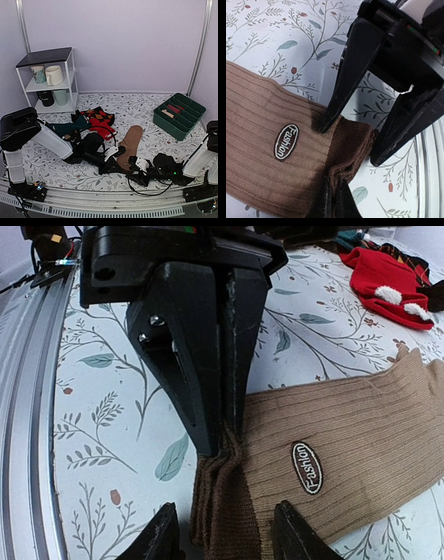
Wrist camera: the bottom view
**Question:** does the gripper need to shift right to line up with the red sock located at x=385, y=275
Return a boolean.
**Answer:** true

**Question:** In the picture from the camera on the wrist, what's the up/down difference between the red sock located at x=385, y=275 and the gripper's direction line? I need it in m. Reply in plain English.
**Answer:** Nudge it 0.120 meters up.

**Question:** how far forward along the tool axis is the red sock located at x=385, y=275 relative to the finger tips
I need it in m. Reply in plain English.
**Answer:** Roughly 0.176 meters ahead of the tips.

